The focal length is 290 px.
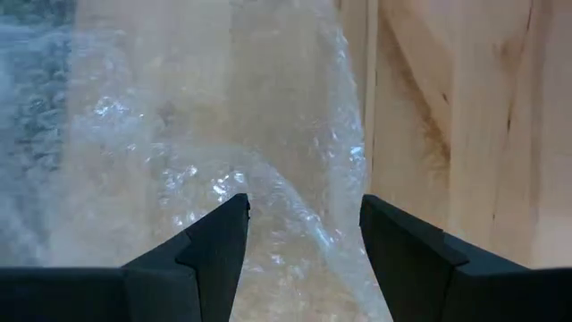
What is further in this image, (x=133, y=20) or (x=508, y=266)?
(x=133, y=20)

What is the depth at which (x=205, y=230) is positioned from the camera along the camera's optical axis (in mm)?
74

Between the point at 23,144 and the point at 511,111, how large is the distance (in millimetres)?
297

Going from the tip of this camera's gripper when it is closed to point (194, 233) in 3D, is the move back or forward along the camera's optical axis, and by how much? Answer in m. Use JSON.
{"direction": "back", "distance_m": 0.037}

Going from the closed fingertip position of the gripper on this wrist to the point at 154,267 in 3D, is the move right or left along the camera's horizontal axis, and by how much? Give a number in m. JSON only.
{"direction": "left", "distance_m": 0.036}

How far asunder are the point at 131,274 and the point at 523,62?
22.2 centimetres

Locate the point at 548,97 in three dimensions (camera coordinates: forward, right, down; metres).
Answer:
(0.170, 0.156, -0.038)

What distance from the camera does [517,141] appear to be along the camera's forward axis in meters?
0.172

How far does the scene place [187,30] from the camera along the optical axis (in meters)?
0.185

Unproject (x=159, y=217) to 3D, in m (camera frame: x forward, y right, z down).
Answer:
(0.185, -0.081, 0.036)

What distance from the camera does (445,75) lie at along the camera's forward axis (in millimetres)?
174

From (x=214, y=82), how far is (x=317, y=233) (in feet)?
0.380

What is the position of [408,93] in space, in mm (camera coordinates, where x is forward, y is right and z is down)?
(176, 75, -41)

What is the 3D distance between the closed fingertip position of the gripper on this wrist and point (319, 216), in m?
0.075

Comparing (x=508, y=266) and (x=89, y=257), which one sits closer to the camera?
(x=508, y=266)

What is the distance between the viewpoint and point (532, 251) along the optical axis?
0.172 meters

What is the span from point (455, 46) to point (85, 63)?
229 millimetres

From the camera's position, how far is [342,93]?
0.179 m

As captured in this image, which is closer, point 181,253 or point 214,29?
point 181,253

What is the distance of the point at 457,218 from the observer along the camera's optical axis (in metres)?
0.175

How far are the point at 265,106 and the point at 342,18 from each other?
0.072m

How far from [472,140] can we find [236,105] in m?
0.146

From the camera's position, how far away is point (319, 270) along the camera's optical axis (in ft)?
0.597

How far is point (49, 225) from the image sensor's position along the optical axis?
17.8 cm

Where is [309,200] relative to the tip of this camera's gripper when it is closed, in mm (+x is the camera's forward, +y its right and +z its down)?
(72, 4, 6)
